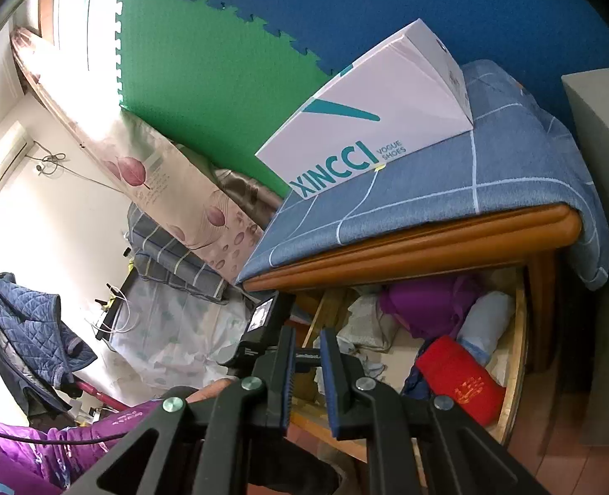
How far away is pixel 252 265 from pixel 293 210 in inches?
4.91

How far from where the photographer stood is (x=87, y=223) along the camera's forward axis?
4.079ft

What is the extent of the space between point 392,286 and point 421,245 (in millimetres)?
190

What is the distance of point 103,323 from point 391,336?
129.0cm

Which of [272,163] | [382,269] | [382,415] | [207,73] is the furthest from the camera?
[207,73]

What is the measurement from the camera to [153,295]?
1102 mm

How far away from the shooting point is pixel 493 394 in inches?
7.12

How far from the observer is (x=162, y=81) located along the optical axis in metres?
0.609

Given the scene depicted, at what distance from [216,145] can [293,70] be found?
470 millimetres

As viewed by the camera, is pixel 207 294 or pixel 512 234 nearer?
pixel 512 234

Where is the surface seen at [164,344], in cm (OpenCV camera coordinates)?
(-71.0, 47.8, 108.7)

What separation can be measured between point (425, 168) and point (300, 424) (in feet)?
1.036

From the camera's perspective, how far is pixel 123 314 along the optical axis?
100.4 centimetres

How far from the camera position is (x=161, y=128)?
84.6cm

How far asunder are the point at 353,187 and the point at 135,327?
1.239 metres

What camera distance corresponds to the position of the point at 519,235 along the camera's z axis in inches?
4.66

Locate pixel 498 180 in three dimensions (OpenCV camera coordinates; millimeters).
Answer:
(128, -47, 129)

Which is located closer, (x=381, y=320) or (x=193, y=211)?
(x=381, y=320)

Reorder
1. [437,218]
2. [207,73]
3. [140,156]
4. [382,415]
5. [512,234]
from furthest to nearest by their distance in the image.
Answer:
[140,156]
[207,73]
[437,218]
[512,234]
[382,415]

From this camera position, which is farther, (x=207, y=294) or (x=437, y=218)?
(x=207, y=294)

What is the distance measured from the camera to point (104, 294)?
122.7cm

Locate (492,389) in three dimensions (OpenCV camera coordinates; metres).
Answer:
(0.201, 0.147, 0.185)

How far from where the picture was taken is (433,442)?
0.051 m
